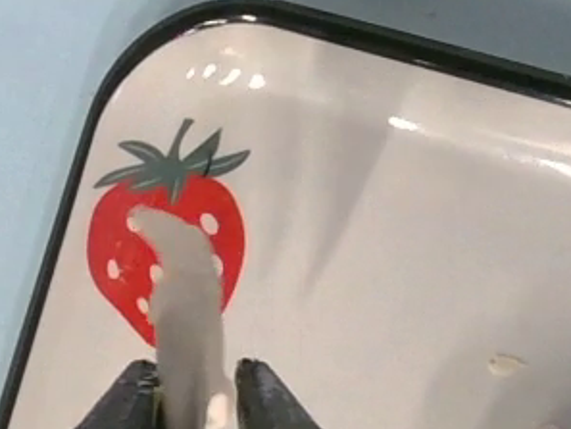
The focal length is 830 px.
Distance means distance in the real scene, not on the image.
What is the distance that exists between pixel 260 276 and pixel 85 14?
0.317 ft

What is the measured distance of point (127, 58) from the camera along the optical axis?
23.2cm

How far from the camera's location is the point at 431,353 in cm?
22.5

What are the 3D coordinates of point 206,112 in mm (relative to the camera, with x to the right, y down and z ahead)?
(-23, -29, 237)

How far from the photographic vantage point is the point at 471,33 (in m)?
0.232

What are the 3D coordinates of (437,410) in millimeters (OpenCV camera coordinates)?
(40, 53, 224)

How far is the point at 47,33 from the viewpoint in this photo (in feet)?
0.834

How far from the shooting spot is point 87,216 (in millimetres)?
234

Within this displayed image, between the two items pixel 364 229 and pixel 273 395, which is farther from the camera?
pixel 364 229

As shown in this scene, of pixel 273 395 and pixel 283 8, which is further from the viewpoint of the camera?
pixel 283 8

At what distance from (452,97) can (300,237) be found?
5.4 cm

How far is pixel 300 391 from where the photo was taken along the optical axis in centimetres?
23.0

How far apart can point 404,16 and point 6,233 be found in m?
0.134

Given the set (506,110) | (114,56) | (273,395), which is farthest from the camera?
(114,56)

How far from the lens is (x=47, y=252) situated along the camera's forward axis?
0.232 meters

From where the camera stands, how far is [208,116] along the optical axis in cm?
23.7

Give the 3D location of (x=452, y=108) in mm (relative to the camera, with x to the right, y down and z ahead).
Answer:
(43, -27, 225)

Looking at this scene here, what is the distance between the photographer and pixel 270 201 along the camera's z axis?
233 millimetres

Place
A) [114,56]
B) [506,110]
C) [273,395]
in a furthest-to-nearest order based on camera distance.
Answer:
[114,56]
[506,110]
[273,395]

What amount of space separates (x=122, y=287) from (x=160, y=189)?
0.031 m

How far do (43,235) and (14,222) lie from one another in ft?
0.036

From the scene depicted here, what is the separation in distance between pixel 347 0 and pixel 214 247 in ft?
0.255

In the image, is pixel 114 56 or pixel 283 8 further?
pixel 114 56
